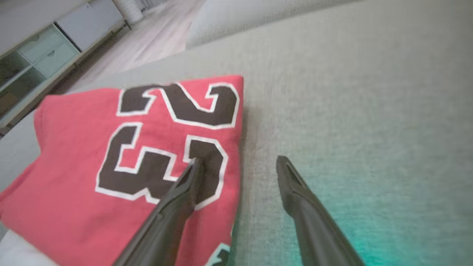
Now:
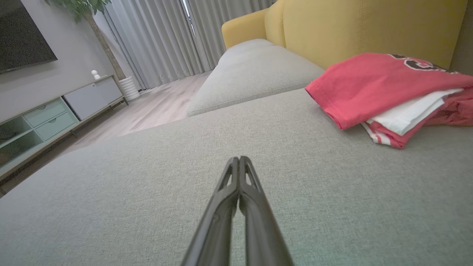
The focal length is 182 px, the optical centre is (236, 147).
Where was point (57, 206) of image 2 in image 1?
out of view
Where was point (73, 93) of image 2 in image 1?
[66, 18]
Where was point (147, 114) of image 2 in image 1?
[151, 41]
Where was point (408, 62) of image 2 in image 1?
out of view
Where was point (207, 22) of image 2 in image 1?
out of view
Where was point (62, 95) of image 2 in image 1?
[54, 21]
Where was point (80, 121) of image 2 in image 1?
[81, 52]
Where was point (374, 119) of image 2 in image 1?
out of view
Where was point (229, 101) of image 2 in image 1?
[246, 22]
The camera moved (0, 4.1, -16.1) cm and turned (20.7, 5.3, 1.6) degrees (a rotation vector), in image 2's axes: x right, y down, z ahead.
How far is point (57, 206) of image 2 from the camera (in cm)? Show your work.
In image 1: out of view, so can't triangulate
Estimated depth ≈ 28.5 cm
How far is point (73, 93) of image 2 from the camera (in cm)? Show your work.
In image 1: (66, 18)
Lens distortion: too large to triangulate
Estimated depth ≈ 198.2 cm
